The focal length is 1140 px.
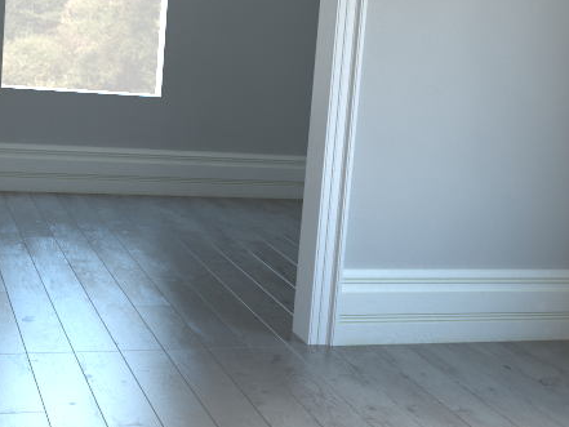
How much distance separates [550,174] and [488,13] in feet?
2.85

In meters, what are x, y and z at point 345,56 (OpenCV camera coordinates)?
(0.27, -0.70, 5.08)

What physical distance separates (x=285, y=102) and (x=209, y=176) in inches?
33.8

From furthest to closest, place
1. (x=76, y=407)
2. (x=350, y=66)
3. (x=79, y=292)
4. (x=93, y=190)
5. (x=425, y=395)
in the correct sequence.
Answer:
1. (x=93, y=190)
2. (x=79, y=292)
3. (x=350, y=66)
4. (x=425, y=395)
5. (x=76, y=407)

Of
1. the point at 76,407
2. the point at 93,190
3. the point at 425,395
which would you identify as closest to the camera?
the point at 76,407

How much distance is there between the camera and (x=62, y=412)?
13.9 feet

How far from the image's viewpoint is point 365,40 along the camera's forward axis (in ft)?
16.8

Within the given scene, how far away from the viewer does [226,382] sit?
4687 millimetres

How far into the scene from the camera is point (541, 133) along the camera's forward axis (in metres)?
5.48

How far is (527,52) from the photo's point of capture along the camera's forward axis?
5.38m

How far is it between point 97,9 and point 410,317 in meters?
6.56

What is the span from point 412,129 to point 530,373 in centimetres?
123

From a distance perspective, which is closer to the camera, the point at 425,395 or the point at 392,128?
the point at 425,395

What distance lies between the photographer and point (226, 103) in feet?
30.0

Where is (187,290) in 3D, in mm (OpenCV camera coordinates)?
(-505, 406, 6130)

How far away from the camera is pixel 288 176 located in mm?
9370

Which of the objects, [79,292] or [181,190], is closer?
[79,292]

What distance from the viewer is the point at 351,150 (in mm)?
5151

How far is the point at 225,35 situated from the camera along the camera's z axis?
29.6 feet

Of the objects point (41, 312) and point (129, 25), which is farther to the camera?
point (129, 25)

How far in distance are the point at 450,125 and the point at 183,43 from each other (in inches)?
160

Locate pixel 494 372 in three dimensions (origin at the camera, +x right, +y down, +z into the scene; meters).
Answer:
(0.94, 0.71, 5.07)

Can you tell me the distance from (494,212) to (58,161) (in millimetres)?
4299
